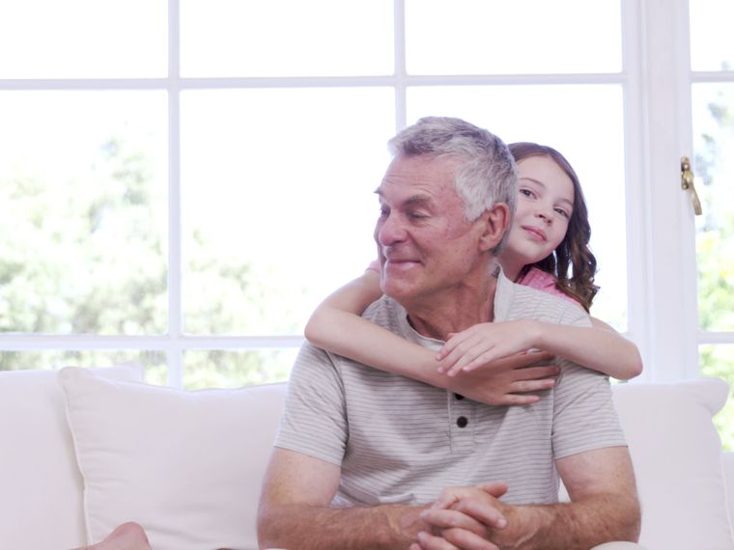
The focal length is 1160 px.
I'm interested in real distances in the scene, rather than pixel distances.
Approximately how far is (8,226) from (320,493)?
1699 mm

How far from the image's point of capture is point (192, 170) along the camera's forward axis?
327 centimetres

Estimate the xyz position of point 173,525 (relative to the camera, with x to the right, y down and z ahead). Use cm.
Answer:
(-39, 50, 229)

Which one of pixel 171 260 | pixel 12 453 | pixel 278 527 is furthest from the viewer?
pixel 171 260

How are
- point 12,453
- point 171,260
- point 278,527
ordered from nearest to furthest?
point 278,527 → point 12,453 → point 171,260

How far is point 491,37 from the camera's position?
3.32 meters

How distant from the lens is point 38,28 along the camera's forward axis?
3.30 metres

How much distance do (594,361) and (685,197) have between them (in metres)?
1.46

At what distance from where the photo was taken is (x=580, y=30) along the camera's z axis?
3.32 meters

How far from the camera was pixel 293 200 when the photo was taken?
10.8ft

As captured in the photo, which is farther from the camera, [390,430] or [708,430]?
[708,430]

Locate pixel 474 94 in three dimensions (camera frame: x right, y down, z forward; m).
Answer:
(0.31, -0.51, 3.30)

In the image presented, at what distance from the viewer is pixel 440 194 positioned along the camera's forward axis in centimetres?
196

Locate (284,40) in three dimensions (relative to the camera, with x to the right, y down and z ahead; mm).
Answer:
(-237, -676, 3317)

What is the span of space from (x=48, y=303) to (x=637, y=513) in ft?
6.32

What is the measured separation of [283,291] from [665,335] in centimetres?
106

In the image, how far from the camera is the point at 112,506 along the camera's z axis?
2.30m

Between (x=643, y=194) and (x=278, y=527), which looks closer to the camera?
(x=278, y=527)

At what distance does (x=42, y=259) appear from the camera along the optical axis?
3226 millimetres

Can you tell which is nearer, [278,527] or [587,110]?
[278,527]

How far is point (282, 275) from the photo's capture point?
3257 millimetres

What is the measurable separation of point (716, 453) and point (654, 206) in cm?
86

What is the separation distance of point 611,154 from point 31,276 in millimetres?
1677
